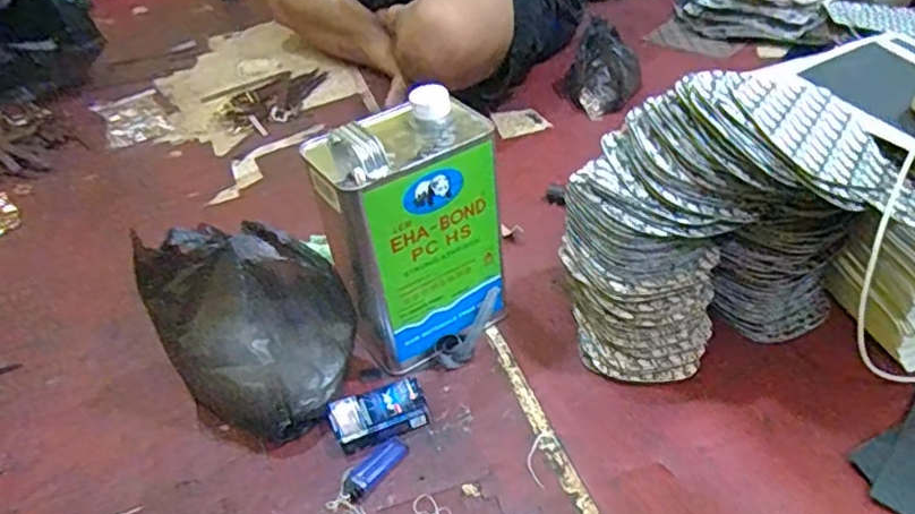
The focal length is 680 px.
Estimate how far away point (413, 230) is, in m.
0.65
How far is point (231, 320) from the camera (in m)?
0.61
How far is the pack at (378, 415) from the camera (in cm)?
69.9
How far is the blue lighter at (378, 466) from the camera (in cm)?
65.9
